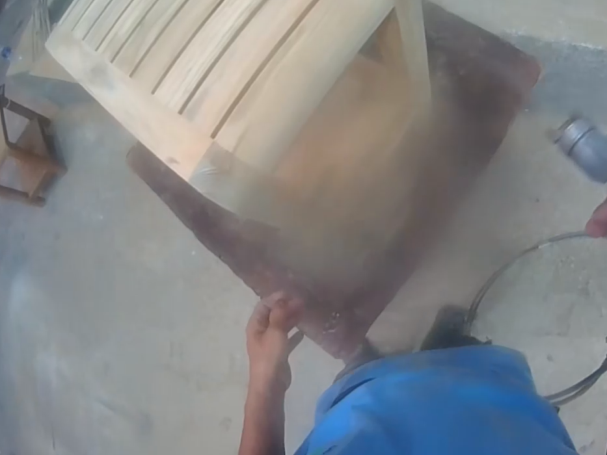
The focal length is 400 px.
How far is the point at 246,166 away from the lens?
33.9cm

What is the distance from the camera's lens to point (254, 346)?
0.49 m

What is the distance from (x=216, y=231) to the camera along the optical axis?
84.6 centimetres

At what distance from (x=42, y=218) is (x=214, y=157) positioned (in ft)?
7.66

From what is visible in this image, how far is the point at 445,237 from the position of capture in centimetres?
131.5

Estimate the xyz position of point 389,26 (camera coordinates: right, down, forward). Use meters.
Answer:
(0.092, -0.229, 0.406)

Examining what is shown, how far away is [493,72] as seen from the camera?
709 mm

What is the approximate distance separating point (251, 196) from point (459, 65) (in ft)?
2.04

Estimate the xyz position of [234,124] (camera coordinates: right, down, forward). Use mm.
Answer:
(-62, -88, 336)

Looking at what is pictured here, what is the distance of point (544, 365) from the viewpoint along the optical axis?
1.13 meters

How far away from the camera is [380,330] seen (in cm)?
129.4

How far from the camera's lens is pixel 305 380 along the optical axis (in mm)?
1451

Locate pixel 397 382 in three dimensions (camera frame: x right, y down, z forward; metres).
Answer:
(0.102, 0.179, 0.423)

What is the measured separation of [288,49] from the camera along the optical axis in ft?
1.07
